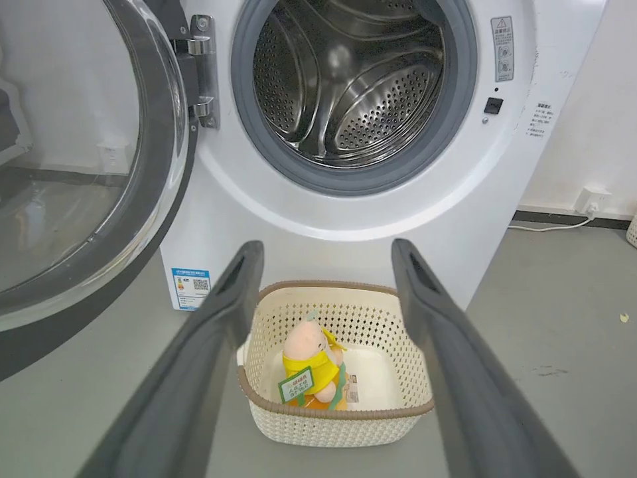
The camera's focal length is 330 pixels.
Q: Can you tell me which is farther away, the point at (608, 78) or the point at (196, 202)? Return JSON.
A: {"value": "point at (608, 78)"}
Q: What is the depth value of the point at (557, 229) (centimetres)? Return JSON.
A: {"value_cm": 114.5}
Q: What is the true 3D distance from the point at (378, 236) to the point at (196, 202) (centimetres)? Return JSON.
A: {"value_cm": 30.7}
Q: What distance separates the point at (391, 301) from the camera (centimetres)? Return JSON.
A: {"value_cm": 59.9}
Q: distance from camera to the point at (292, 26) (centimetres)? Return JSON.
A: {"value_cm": 70.5}
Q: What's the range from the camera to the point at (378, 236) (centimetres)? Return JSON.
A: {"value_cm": 56.3}
